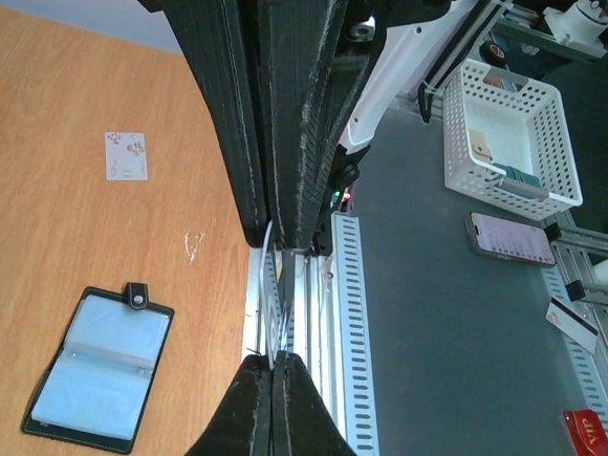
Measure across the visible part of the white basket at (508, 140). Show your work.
Actual size ~ 22.8 cm
Edges: (444, 142), (570, 139)
Apparent size = sqrt((570 - 444)**2 + (142 - 139)**2) = 126 px
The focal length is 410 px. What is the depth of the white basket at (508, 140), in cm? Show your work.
Depth = focal length * actual size / apparent size = 410 * 22.8 / 126 = 74.2 cm
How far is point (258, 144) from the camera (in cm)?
9.5
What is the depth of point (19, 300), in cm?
44.3
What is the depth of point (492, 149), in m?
0.784
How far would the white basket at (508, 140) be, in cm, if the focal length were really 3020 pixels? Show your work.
Depth = focal length * actual size / apparent size = 3020 * 22.8 / 126 = 546.5 cm
